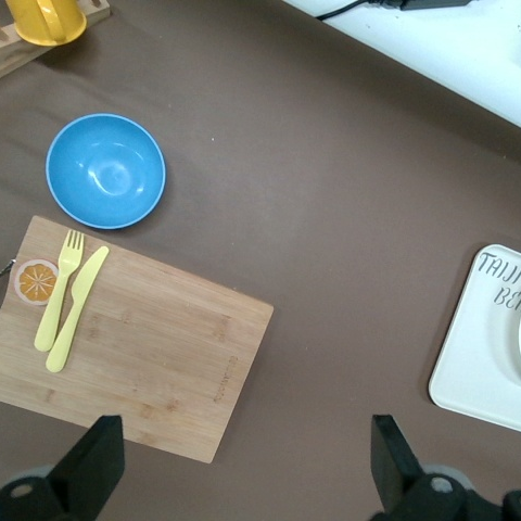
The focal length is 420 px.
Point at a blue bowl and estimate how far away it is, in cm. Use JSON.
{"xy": [105, 165], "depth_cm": 53.6}
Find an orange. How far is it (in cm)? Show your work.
Location: (36, 276)
Edges: (29, 303), (40, 260)
Apparent size = sqrt((40 - 29)**2 + (303 - 260)**2) = 44 px
Real size ~ 5.6 cm
Distance = focal length * real size / apparent size = 420 * 5.6 / 44 = 53.5 cm
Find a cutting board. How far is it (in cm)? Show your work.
Location: (164, 350)
Edges: (2, 303), (239, 393)
Apparent size = sqrt((239 - 2)**2 + (393 - 303)**2) = 254 px
Real size ~ 32.6 cm
Distance = focal length * real size / apparent size = 420 * 32.6 / 254 = 53.9 cm
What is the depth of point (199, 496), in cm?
60.0
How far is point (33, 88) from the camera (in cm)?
52.8
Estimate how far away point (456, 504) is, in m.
0.097
